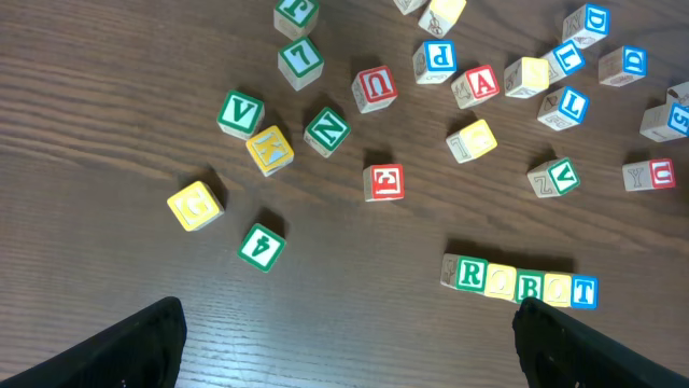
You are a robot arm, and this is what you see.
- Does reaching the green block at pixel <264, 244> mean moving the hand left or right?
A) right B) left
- B
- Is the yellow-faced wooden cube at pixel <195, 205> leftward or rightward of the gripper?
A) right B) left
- B
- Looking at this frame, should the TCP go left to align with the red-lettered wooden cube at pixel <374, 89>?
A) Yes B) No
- B
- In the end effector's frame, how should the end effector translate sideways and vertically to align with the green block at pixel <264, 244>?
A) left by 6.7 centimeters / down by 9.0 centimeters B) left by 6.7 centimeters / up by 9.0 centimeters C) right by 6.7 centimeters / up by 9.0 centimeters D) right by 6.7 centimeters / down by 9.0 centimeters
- A
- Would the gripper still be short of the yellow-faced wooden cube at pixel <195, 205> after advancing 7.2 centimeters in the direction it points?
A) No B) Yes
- B
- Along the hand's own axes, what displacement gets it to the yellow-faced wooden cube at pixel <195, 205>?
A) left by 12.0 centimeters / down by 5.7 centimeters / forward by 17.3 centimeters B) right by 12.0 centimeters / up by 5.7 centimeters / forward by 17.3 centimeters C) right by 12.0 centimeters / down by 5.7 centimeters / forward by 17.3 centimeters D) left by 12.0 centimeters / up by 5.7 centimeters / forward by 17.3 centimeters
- A
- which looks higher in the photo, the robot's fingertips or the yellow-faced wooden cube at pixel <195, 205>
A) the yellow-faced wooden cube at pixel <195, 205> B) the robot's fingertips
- A
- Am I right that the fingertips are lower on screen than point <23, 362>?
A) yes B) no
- B
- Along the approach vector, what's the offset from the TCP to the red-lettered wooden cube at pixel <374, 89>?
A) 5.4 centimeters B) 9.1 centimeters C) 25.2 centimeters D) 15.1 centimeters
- C
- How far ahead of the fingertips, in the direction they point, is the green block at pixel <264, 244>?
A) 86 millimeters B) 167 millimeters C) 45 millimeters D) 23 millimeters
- B
